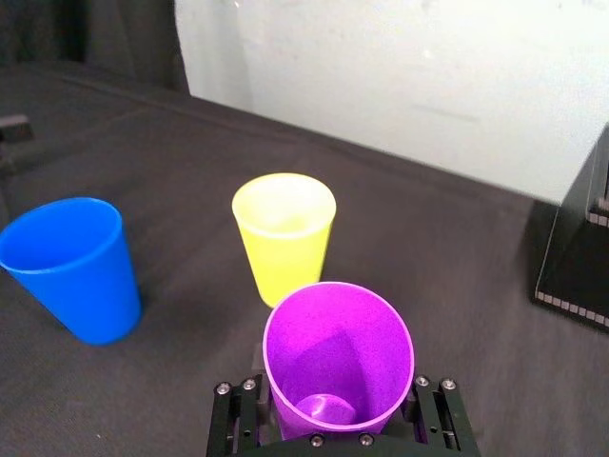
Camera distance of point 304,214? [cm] 26.1 centimetres
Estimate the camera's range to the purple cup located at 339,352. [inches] 7.1 inches
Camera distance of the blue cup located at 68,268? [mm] 192 millimetres
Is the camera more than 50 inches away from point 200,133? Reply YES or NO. NO
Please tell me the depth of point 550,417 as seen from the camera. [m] 0.218 metres
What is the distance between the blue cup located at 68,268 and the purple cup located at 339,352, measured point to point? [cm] 14.5 centimetres
